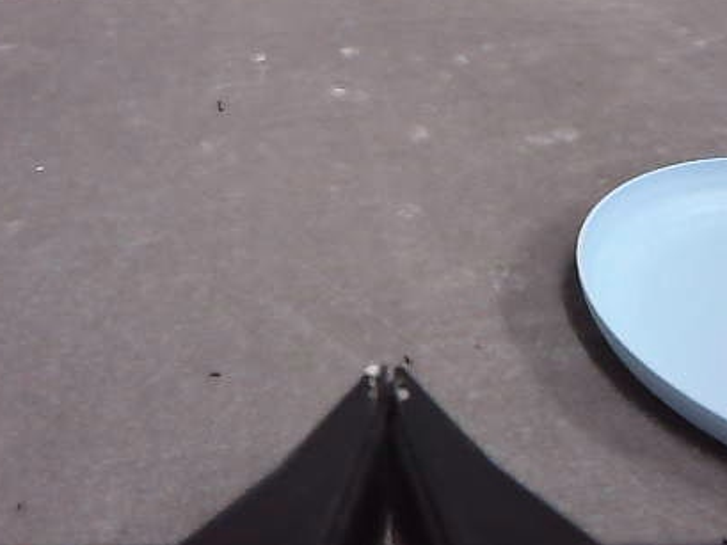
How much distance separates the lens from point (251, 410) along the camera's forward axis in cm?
29.7

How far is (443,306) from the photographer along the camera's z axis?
34.4 cm

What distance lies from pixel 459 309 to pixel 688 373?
9.3cm

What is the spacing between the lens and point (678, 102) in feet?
1.683

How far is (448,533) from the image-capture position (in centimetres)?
8.2

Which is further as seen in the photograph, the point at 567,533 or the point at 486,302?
the point at 486,302

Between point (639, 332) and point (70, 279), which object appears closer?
point (639, 332)

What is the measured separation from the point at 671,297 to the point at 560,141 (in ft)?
0.525

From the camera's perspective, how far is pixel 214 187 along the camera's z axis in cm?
42.9

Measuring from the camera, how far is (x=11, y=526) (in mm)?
259

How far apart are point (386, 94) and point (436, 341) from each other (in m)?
0.250

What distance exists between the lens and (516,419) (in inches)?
11.47

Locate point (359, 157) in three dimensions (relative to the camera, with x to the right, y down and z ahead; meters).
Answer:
(-0.002, -0.066, 0.457)

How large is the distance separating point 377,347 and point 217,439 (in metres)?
0.074

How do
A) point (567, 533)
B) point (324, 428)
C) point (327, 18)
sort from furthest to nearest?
point (327, 18) > point (324, 428) > point (567, 533)

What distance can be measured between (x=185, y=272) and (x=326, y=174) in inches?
4.26

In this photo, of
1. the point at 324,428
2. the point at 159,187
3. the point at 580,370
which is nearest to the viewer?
the point at 324,428

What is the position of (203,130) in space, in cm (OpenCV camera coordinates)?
(-9.7, -8.6, 48.7)

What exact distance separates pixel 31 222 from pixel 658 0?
1.791 feet

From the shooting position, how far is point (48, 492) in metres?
0.269

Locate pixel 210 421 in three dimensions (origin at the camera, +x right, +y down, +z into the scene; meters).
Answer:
(-0.054, 0.053, 0.293)

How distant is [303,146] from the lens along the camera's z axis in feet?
1.536

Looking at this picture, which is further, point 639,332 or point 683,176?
point 683,176
